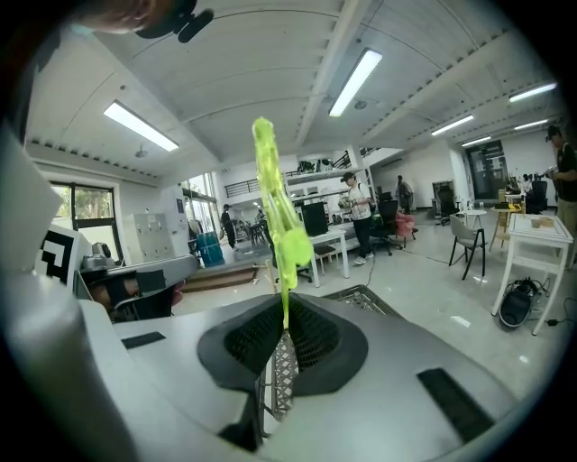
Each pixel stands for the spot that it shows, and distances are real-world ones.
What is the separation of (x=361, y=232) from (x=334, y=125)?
2.396 meters

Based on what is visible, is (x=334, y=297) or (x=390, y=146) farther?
(x=390, y=146)

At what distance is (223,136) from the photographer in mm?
2174

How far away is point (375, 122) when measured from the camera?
2406 mm

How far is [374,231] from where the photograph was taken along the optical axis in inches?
99.11

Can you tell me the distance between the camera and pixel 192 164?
2.736 m

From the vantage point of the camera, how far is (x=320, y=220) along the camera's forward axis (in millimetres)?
2012

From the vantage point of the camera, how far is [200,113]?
130.6 cm

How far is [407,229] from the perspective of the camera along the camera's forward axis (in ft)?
7.719

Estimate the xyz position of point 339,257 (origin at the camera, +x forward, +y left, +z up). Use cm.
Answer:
(283.0, -110.2, -63.3)

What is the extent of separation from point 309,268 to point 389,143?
173.34 inches

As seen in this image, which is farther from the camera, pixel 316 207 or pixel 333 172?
pixel 333 172

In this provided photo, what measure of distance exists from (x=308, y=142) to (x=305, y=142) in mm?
95

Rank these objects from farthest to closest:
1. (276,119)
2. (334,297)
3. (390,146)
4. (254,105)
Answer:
1. (390,146)
2. (276,119)
3. (254,105)
4. (334,297)

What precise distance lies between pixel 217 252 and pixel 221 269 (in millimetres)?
1037

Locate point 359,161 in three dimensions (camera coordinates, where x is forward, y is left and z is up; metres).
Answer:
(3.095, -1.827, 1.751)

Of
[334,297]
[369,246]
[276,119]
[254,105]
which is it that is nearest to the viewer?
[334,297]

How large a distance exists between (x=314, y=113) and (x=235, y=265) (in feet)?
11.667

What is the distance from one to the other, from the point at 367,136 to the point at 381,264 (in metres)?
3.305

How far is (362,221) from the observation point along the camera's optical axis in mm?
2374

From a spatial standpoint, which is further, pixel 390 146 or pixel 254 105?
pixel 390 146

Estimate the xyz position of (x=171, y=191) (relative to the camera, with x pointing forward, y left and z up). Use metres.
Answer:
(3.412, 3.657, 1.152)

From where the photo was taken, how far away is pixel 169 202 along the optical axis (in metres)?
3.268
